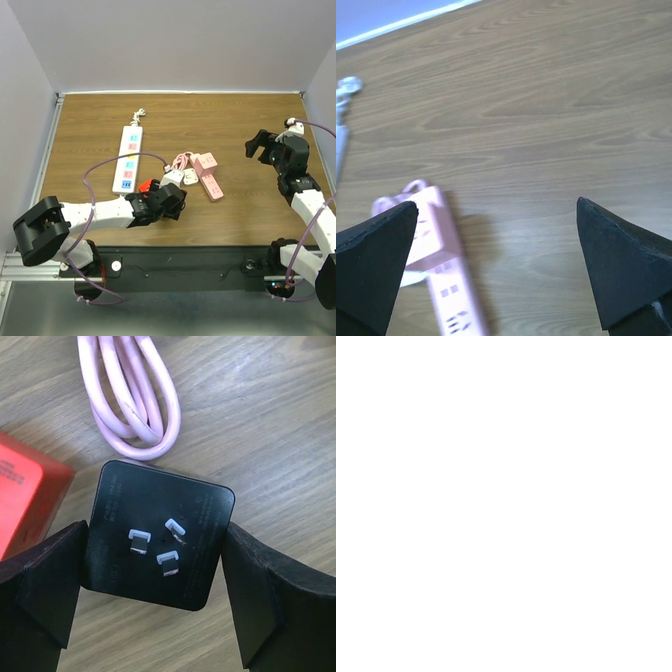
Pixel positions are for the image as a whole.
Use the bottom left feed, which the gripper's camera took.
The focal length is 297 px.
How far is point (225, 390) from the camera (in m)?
0.180
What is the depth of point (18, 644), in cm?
8.0
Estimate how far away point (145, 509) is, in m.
0.125
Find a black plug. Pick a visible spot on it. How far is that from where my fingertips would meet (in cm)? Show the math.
Where the fingertips would meet: at (154, 527), depth ≈ 14.9 cm
Black plug: at (188, 507), depth ≈ 12.5 cm
Ahead = object depth - fingertip depth = 12.5 - 14.9 = -2.4 cm
Right of the fingertips ≈ 1.5 cm
Down from the fingertips ≈ -1.1 cm
Total distance = √(ahead² + right² + down²) = √((-2.4)² + 1.5² + (-1.1)²) = 3.0 cm
